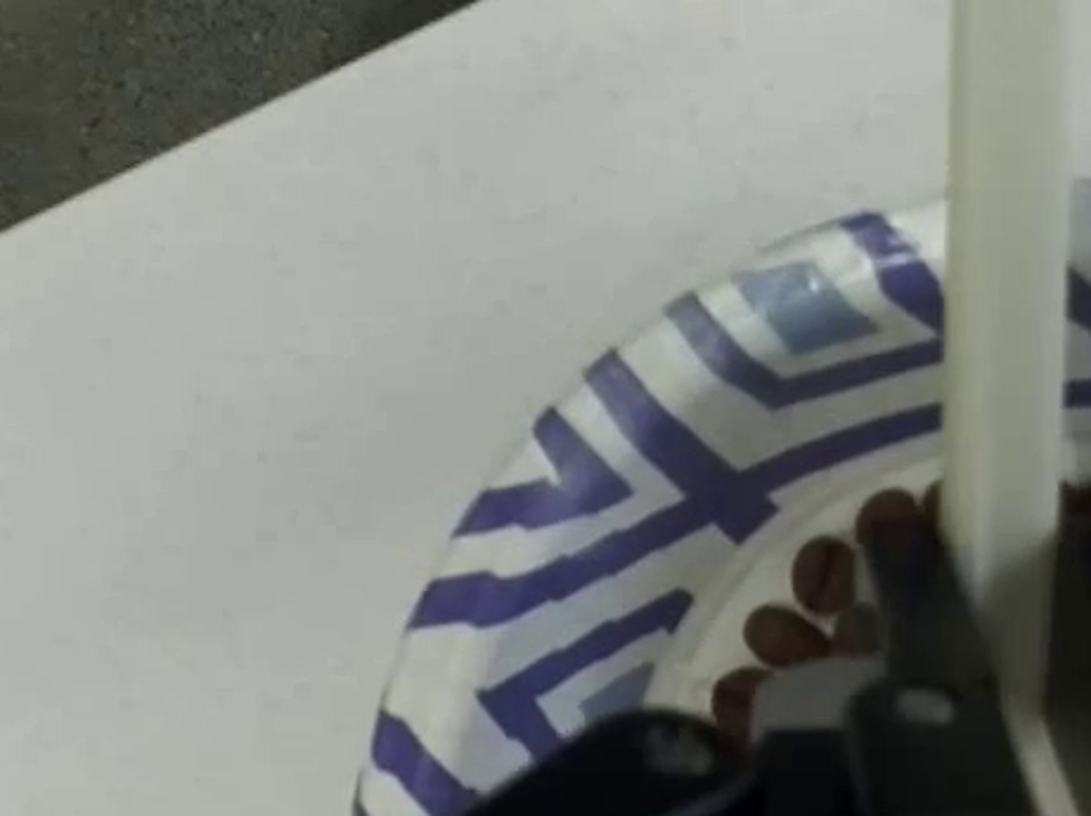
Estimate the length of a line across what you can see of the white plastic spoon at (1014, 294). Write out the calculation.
Real size ≈ 1.0 cm
Edge pixels: (944, 295), (1063, 294)
Size in pixels = √((1063 − 944)² + (295 − 294)²) = 119 px
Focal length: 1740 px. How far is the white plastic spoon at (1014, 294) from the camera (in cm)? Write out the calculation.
Distance from the camera = focal length × real size / size in pixels = 1740 × 1.0 / 119 = 14.6 cm
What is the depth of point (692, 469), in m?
0.19
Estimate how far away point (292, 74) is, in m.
1.15
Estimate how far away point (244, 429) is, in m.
0.23
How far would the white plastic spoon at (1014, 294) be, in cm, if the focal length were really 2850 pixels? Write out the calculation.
Distance from the camera = focal length × real size / size in pixels = 2850 × 1.0 / 119 = 23.9 cm
